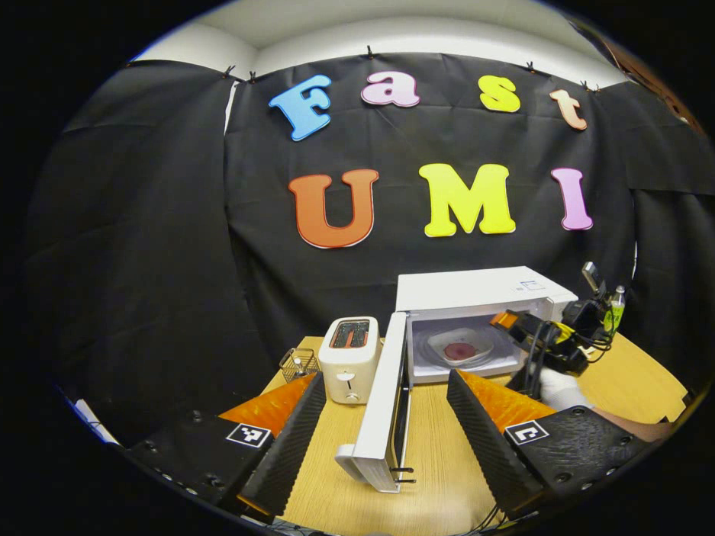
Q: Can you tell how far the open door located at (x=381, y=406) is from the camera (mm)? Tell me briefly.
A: Depth: 213 mm.
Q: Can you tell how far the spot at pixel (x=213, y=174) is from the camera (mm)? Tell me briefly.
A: Depth: 736 mm.
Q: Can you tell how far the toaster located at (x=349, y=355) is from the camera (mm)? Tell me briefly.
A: Depth: 453 mm.
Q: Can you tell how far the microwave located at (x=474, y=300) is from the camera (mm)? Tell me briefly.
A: Depth: 441 mm.
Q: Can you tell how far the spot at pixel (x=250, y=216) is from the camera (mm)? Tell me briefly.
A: Depth: 821 mm.
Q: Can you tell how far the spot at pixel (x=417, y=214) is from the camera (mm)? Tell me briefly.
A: Depth: 782 mm.
